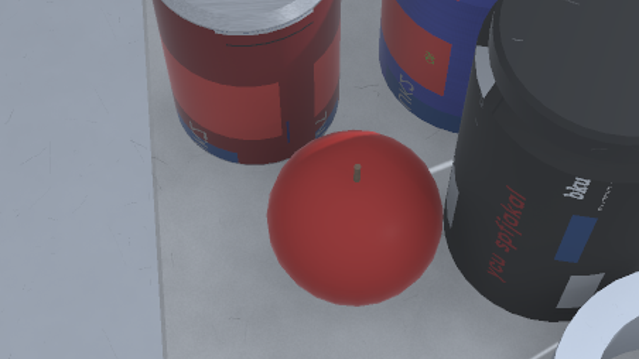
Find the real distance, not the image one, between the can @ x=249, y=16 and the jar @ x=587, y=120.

5.2 inches.

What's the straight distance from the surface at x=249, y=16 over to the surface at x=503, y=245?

4.9 inches.

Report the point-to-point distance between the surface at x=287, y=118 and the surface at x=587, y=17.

5.9 inches.

